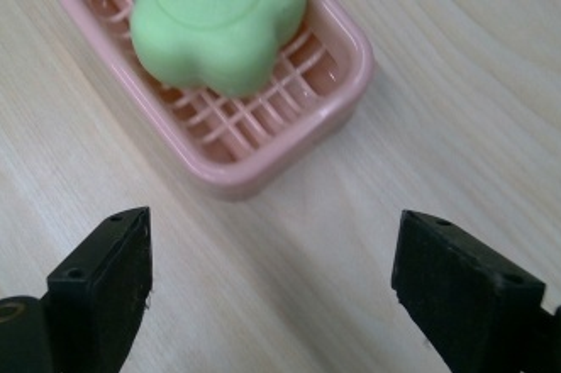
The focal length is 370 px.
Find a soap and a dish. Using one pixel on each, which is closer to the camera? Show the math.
Soap: at (217, 39), depth ≈ 12.0 cm
Dish: at (339, 83), depth ≈ 14.1 cm
Compare the depths: 12.0 < 14.1
Closer to the camera: soap
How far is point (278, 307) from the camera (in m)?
0.161
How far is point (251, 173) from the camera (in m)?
0.135
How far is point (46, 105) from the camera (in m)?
0.175
